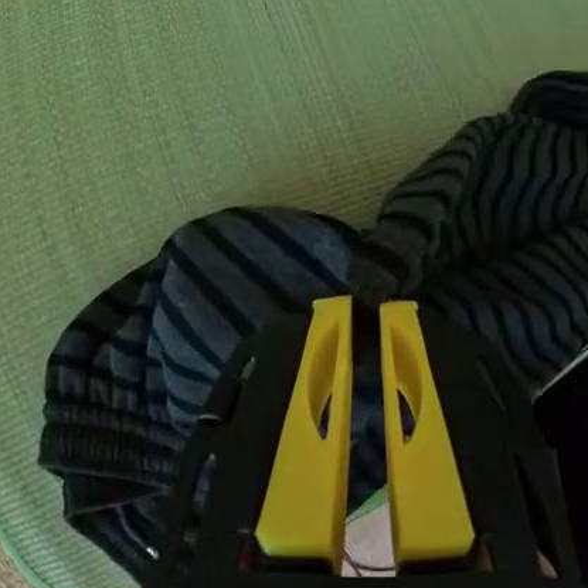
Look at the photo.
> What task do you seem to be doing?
Picking up or handling clothing
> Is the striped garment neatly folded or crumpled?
Crumpled
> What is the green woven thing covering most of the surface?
It is a green woven mat.
> distance camera the green straw mat seen at (149,92)
(Unit: cm)
Around 32.4cm.
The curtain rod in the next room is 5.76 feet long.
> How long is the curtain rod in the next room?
5.76 feet
